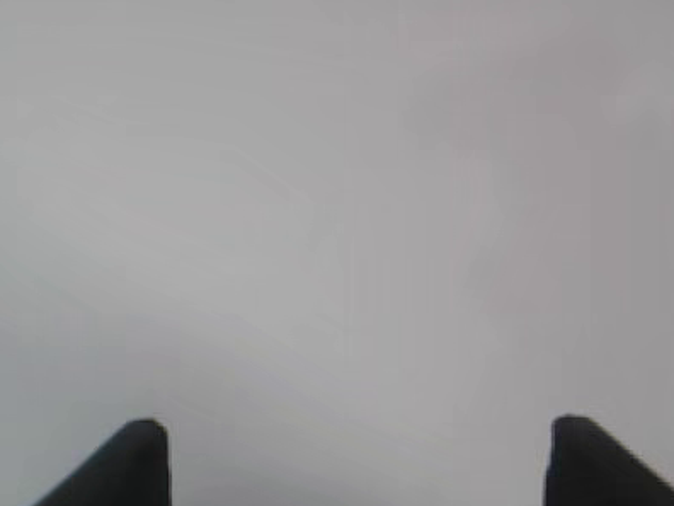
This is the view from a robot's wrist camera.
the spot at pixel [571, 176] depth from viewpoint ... 336 millimeters
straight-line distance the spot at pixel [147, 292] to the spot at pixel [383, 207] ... 93 millimeters
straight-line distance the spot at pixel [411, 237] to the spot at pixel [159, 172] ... 96 millimeters
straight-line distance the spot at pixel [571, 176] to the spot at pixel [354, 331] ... 108 millimeters
